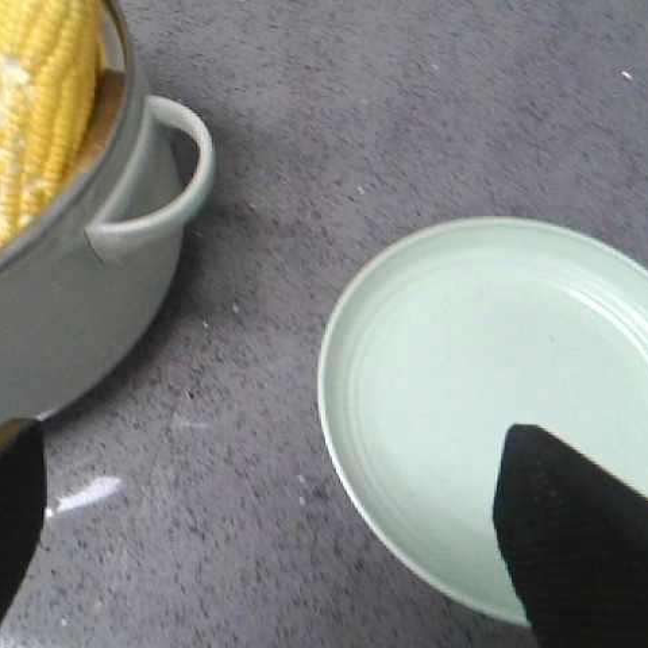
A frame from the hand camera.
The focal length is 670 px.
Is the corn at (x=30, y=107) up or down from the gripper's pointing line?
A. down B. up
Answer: B. up
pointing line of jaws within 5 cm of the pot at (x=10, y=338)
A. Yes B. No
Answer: B. No
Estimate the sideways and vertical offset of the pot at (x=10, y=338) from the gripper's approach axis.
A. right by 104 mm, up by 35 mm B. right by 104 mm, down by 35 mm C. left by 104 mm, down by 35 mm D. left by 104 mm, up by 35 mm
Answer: C. left by 104 mm, down by 35 mm
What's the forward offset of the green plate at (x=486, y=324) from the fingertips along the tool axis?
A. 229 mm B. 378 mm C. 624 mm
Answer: A. 229 mm
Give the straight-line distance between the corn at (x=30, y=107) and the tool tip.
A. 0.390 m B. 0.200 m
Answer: B. 0.200 m
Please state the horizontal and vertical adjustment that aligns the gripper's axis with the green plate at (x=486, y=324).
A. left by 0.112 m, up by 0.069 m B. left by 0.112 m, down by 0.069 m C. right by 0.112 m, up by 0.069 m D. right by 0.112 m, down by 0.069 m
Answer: D. right by 0.112 m, down by 0.069 m
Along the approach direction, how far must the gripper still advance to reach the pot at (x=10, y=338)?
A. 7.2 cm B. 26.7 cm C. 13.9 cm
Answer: C. 13.9 cm
